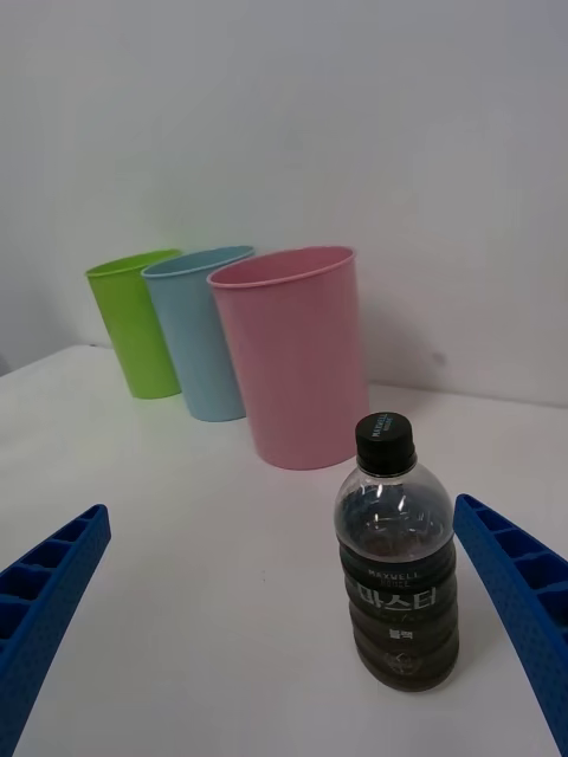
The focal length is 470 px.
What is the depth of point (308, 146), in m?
0.595
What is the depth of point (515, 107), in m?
0.451
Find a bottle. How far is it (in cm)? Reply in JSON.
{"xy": [397, 568], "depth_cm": 24.5}
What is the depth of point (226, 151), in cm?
67.3
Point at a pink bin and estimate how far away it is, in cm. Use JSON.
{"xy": [297, 355], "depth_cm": 46.9}
